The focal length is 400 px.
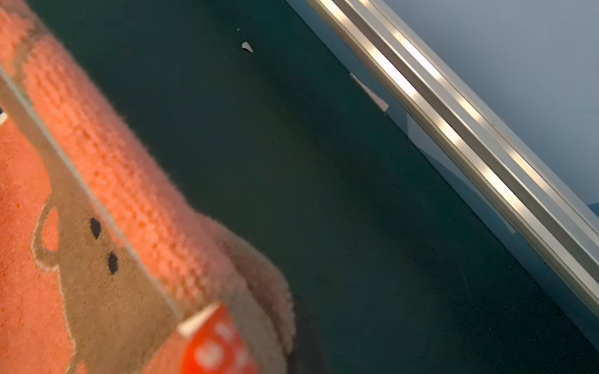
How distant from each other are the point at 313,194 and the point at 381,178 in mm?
64

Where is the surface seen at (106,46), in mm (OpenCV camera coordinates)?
(-154, -104, 289)

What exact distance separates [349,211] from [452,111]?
0.10 m

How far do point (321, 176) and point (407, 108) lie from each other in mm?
82

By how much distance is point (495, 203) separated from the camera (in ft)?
1.00

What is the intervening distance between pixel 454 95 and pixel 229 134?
169 mm

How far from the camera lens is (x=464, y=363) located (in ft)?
1.02

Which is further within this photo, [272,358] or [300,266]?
[300,266]

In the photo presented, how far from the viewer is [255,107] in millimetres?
321

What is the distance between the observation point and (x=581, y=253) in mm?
290

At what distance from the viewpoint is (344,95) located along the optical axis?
0.36 meters

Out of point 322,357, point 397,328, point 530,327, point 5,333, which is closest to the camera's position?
point 5,333

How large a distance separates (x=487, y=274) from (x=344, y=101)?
0.556 feet

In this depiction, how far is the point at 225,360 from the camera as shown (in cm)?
6.9

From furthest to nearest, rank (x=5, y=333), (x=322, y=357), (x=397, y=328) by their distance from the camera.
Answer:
1. (x=397, y=328)
2. (x=322, y=357)
3. (x=5, y=333)

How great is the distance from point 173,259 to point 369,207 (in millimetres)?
267

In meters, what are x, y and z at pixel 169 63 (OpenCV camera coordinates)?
(-0.107, -0.095, 0.305)

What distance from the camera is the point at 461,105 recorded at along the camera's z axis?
295 millimetres

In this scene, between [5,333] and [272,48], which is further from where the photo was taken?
[272,48]

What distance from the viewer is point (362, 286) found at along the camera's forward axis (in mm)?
303

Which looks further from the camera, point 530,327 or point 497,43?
point 530,327

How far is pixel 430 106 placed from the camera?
0.982ft

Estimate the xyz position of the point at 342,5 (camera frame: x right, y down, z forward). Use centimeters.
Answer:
(3.4, -13.5, 30.0)
